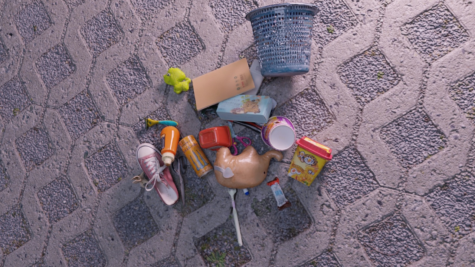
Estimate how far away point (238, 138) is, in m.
1.147
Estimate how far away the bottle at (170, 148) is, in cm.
114.8
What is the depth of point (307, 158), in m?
0.996
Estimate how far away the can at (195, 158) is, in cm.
115.7
